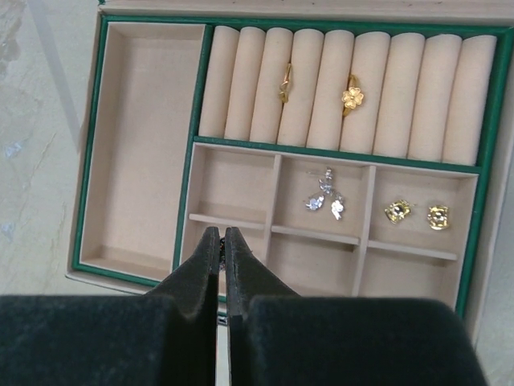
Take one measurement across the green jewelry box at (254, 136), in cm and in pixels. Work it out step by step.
True size ≈ 22.2 cm
Opposite edges: (86, 114), (507, 171)
Apparent size = √((507 − 86)² + (171 − 114)²) = 425 px
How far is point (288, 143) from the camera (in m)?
0.19
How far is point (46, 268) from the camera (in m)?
0.29
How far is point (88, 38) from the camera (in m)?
0.27
